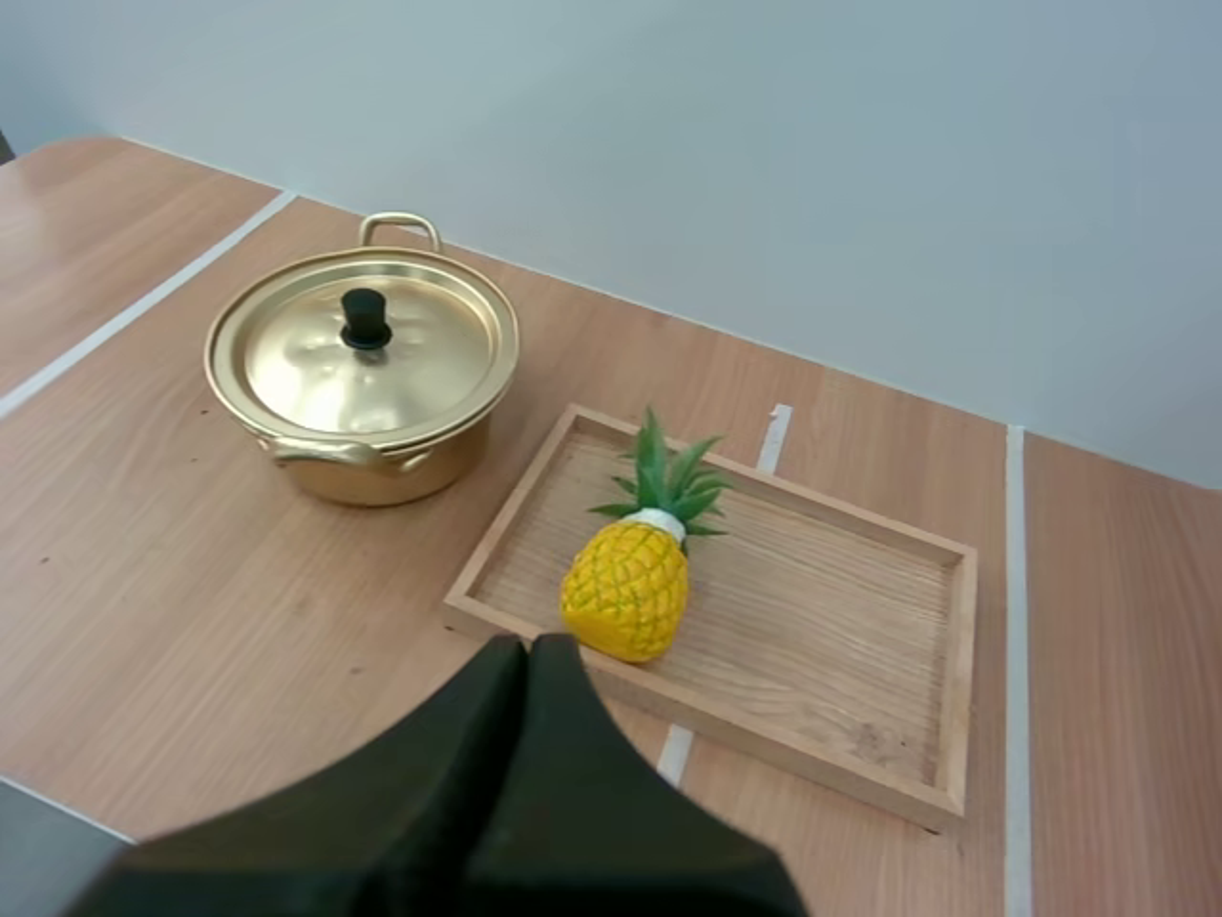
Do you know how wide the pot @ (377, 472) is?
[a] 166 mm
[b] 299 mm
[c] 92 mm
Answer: [a] 166 mm
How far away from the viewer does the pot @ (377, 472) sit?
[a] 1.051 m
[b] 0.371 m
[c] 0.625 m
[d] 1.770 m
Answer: [b] 0.371 m
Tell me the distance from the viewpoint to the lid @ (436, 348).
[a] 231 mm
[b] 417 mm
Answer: [b] 417 mm
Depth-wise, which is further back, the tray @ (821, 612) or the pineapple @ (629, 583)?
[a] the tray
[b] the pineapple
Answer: [a] the tray
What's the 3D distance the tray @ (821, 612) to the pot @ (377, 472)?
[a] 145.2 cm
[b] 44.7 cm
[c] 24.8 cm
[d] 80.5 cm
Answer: [c] 24.8 cm
